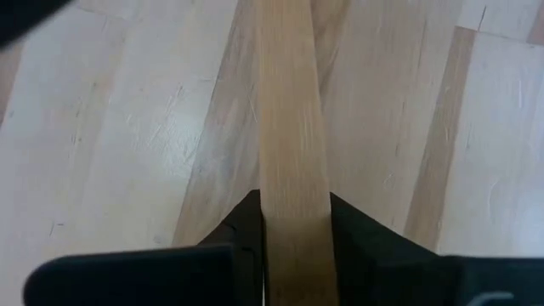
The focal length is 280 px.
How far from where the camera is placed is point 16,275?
0.380 ft

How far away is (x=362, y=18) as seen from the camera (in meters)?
0.112

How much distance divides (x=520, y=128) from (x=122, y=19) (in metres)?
0.169

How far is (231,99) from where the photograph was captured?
0.369 feet

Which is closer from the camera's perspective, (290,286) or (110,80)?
(290,286)

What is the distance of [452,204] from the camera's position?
0.108 meters

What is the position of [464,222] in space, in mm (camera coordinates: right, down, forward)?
(76, 26, 108)

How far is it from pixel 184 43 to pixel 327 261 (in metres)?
0.098

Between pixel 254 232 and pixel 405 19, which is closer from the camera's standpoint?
pixel 254 232

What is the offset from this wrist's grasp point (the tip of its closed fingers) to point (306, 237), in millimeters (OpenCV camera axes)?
(-1, 4, -32)

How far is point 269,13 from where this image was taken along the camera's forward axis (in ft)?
0.363

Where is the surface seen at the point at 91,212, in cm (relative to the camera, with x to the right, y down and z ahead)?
(-7.7, 2.4, 11.5)

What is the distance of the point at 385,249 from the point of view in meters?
0.061

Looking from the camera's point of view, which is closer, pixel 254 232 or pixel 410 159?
pixel 254 232

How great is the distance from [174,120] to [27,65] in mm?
69

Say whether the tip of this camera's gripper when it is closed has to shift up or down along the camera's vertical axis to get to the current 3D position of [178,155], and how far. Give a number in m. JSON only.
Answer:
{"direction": "up", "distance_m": 0.019}

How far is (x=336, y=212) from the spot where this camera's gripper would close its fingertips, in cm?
2.8

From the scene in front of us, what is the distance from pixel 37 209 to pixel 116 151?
4.2cm

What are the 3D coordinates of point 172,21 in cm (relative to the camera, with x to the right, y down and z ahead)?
(-4.2, -5.6, 11.3)

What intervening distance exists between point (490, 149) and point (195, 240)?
0.125 m

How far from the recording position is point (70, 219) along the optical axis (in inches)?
4.54

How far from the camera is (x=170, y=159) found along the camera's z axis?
114 mm

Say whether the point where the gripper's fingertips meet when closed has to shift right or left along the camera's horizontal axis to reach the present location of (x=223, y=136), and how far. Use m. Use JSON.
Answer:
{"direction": "left", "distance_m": 0.031}

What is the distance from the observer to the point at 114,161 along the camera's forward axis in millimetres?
115

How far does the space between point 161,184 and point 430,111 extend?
0.374 feet
